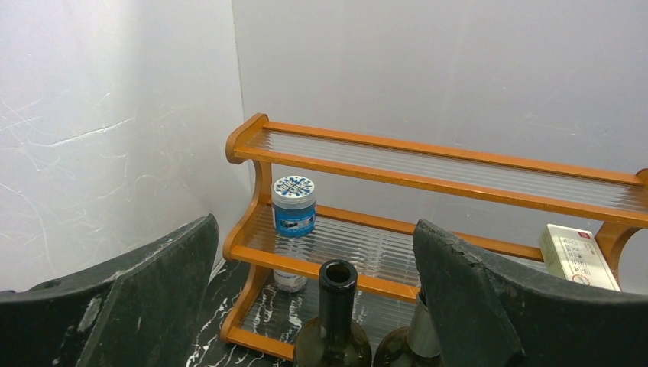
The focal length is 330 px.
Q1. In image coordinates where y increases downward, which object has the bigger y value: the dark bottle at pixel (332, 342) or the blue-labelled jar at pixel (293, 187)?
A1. The dark bottle

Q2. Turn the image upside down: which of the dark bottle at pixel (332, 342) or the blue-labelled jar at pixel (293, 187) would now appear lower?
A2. The blue-labelled jar

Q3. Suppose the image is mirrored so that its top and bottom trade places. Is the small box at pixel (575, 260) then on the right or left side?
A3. Right

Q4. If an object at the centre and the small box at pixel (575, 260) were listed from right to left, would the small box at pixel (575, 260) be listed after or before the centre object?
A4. Before

